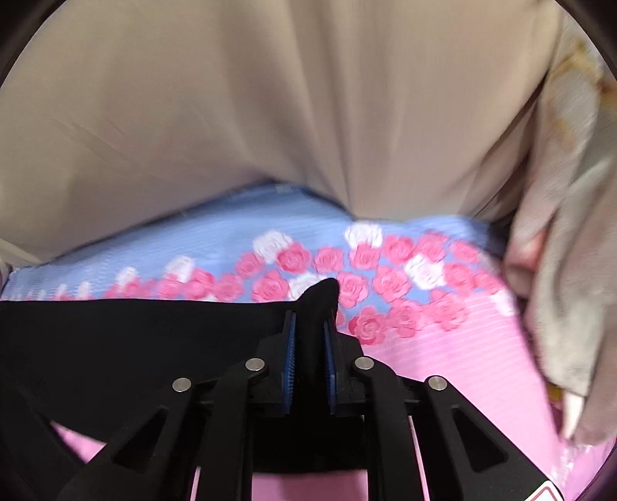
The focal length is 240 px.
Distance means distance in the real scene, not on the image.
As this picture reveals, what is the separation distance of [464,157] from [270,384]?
21.5 centimetres

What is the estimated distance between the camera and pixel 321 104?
0.138m

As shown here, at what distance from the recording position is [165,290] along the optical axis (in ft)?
0.638

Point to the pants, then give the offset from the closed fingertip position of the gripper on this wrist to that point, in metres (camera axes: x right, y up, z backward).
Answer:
(154, 332), offset (-0.133, -0.025, -0.035)

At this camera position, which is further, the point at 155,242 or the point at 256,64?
the point at 155,242

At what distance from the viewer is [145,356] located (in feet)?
0.495

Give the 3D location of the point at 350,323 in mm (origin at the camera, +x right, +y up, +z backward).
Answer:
(29, -46, -166)

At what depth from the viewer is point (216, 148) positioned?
0.558ft

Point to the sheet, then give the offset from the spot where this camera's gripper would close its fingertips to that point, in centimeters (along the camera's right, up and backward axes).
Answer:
[463, 366], offset (10.5, -3.8, 0.1)

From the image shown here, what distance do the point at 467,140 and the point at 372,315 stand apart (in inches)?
6.42

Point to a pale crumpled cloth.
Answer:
[571, 270]

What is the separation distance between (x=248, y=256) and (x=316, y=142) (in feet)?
0.376

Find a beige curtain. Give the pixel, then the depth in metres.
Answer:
(270, 96), 0.136 metres

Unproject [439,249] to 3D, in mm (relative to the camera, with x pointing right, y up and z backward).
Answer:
(118, 9, -197)

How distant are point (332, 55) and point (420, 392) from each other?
0.178 m

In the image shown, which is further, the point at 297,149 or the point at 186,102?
the point at 297,149

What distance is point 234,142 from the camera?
0.555ft

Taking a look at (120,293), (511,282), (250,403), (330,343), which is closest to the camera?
(250,403)

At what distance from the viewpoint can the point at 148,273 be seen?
0.210 metres

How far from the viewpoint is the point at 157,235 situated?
243 mm

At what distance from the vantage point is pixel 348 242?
0.213m
